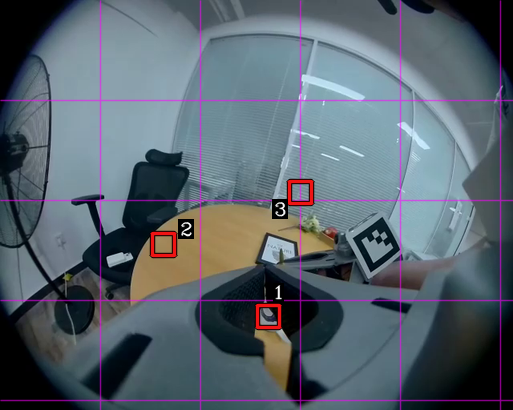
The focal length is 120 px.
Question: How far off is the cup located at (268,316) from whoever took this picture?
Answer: about 0.161m

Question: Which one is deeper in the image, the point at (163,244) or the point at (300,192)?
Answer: the point at (300,192)

